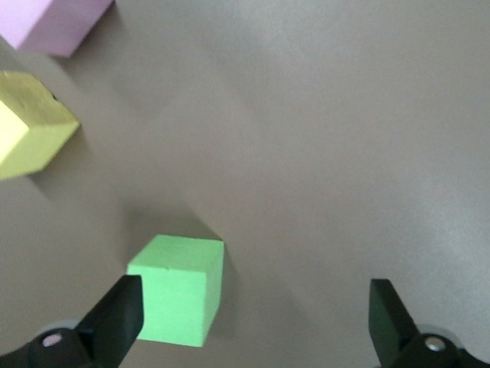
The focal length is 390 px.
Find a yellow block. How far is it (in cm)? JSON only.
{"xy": [15, 128], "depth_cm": 27.1}
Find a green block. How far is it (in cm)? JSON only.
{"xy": [179, 268], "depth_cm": 28.1}
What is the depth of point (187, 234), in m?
0.338
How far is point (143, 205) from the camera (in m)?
0.337
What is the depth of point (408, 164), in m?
0.313
